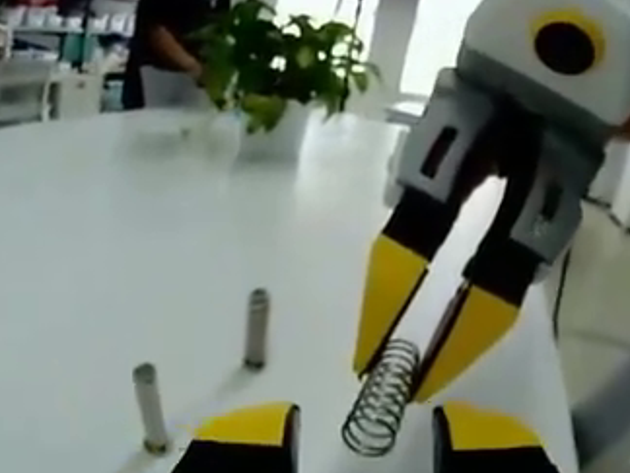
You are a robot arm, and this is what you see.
Is the camera more than 6.8 centimetres away from pixel (x=494, y=154)?
Yes.
Let me check the distance from pixel (x=463, y=398) to pixel (x=302, y=98). Answer in cm.
65.4
Need the farther of pixel (x=559, y=100) and pixel (x=302, y=98) from the camera.
pixel (x=302, y=98)
How far is it from pixel (x=559, y=100) over to pixel (x=259, y=230) (cm)?
39.0
